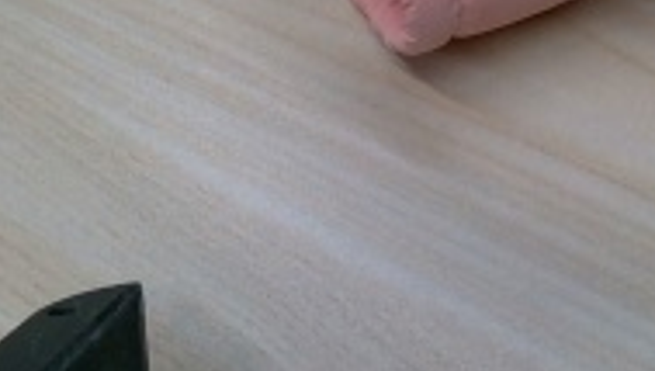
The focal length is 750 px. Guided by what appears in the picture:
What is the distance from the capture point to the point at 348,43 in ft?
0.455

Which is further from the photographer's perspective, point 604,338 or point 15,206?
point 15,206

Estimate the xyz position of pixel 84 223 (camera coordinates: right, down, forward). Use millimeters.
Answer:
(-38, 6, 122)

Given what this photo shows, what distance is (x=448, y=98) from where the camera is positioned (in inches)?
5.11

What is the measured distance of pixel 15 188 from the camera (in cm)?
12.6

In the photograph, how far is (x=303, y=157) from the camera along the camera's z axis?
12.5 cm

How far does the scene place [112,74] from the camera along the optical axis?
5.45 inches

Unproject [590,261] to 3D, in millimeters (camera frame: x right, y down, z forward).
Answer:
(40, 11, 110)

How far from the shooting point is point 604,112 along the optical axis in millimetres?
126

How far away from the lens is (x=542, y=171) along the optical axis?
12.0 cm

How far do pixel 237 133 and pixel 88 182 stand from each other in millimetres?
25

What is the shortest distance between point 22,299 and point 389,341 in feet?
0.181

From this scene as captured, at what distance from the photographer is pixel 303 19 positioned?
14.3 centimetres

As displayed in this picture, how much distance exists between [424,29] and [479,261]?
3.9cm

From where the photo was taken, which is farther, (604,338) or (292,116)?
(292,116)

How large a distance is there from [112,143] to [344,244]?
44 mm

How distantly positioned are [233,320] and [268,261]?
0.035ft

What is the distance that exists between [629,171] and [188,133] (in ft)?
0.238

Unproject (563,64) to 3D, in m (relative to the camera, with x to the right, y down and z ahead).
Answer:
(0.042, -0.021, 0.132)

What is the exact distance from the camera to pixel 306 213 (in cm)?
11.9
